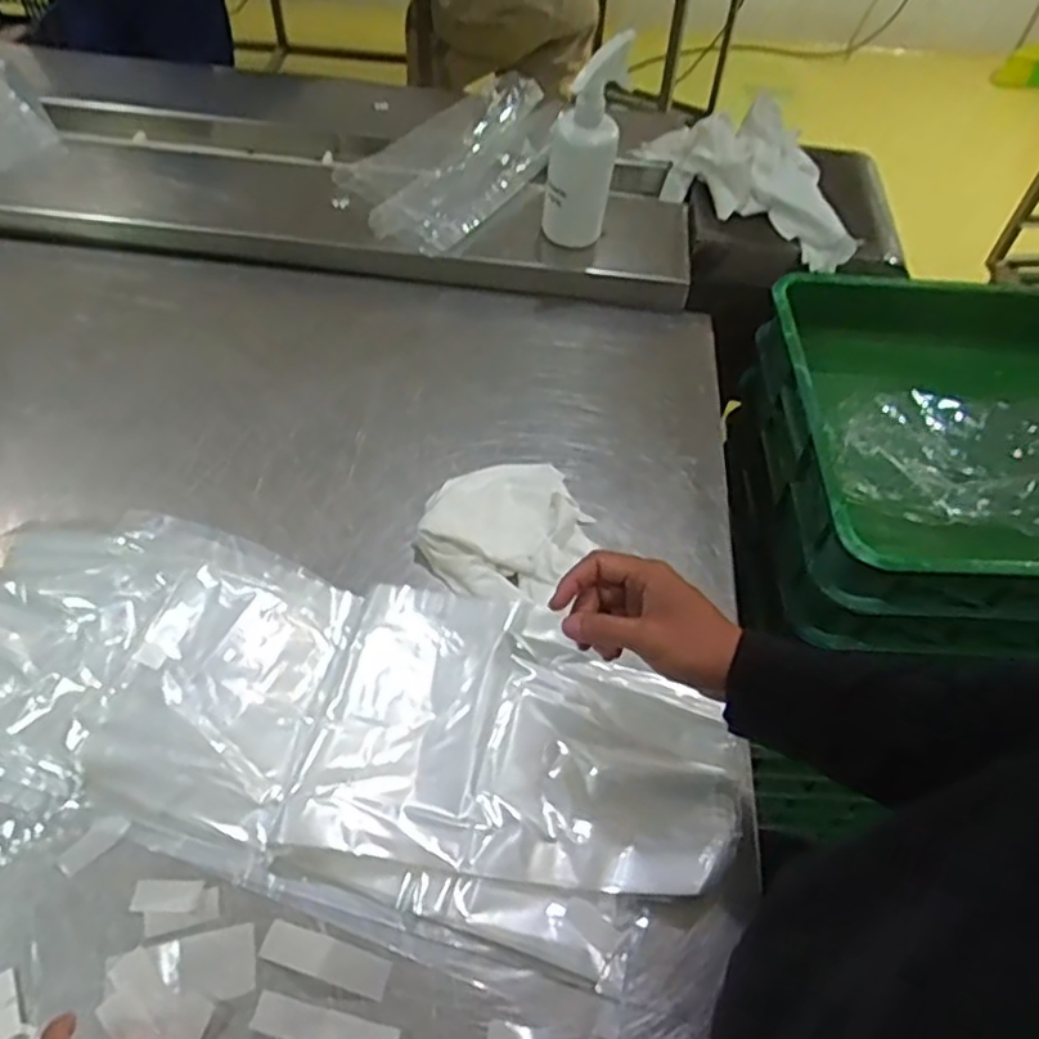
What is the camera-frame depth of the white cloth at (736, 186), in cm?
105.6
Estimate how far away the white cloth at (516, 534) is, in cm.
73.1
